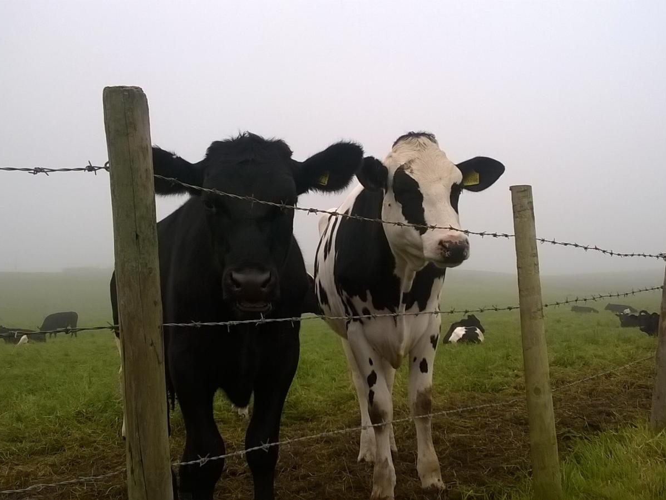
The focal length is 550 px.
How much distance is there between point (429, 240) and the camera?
3.74 meters

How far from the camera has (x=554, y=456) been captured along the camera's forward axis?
10.8 ft

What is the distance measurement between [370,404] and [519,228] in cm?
195

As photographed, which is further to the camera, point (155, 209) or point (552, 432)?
point (552, 432)

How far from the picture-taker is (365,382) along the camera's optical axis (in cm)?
452

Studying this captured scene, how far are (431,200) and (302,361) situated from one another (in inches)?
277

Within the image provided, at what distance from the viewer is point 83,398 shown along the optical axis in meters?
7.80

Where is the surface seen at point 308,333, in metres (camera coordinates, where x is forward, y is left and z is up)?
(21.31, 0.93, -3.26)

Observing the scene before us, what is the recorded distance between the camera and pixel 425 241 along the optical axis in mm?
3788

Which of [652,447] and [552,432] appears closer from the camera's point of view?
[552,432]

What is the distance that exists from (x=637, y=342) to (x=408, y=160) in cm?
1062

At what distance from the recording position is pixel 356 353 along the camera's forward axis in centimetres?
453

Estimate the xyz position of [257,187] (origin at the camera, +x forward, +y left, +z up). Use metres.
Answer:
(3.28, 0.45, 0.37)

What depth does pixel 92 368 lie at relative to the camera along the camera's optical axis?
42.0 ft

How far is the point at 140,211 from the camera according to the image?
6.40 feet

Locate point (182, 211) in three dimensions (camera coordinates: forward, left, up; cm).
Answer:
(462, 125, 32)

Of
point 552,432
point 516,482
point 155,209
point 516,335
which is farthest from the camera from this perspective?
point 516,335

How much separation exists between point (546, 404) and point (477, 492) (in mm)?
1038

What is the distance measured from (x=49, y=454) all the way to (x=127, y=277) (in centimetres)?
484

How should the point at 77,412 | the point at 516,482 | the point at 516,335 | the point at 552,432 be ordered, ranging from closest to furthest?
the point at 552,432 < the point at 516,482 < the point at 77,412 < the point at 516,335

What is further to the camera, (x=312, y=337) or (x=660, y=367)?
(x=312, y=337)

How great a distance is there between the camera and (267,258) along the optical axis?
9.88 ft

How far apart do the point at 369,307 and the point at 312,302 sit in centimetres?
267
